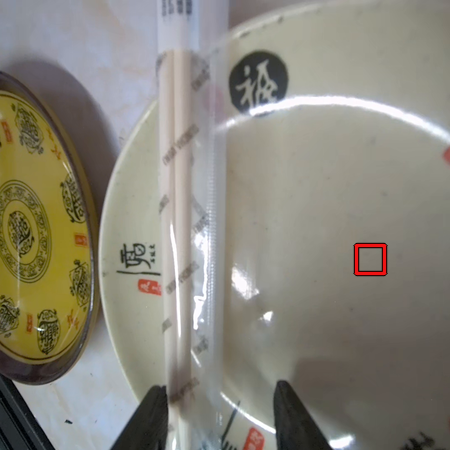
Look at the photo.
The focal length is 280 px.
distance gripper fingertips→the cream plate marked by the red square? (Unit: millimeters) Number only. 65
